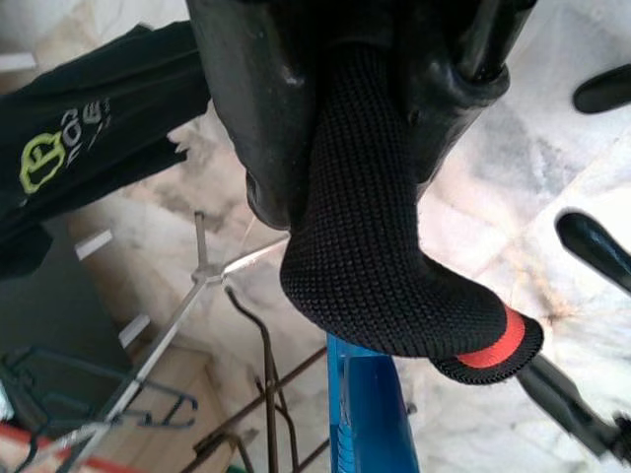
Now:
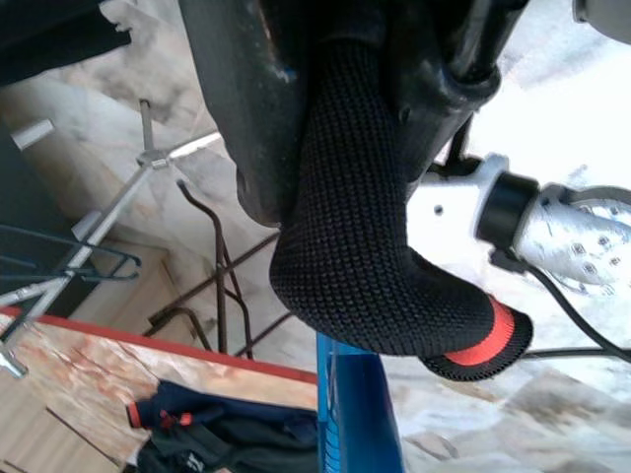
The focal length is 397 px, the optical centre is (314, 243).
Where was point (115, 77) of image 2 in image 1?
[174, 192]
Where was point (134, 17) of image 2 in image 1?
[196, 141]
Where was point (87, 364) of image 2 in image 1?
out of view
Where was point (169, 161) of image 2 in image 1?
[223, 277]
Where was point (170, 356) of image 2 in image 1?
out of view
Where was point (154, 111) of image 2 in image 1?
[207, 222]
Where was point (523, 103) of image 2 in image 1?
[592, 211]
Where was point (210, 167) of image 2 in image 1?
[259, 274]
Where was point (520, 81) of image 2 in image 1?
[586, 189]
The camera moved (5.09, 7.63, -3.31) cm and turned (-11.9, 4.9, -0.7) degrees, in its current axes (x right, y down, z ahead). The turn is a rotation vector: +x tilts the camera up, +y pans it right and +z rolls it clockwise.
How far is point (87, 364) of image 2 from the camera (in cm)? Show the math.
In image 1: out of view, so can't triangulate
Depth by eye ≈ 73.6 cm
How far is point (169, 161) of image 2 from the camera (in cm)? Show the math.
In image 1: (223, 277)
Lens distortion: small
Without the rotation = (223, 277) rotated by (11.9, -4.9, 0.7) degrees = (186, 193)
Shift in y = 193 − 161 = 32 px
Pixels from centre = 193 − 243 = -50 px
Depth = (focal length × move down − pixels from centre × move ahead) / shift = (397 × 7.63 − (-50) × (-3.31)) / 32 = (3029.11 − 165.5) / 32 = 2863.61 / 32 = 89.5 cm
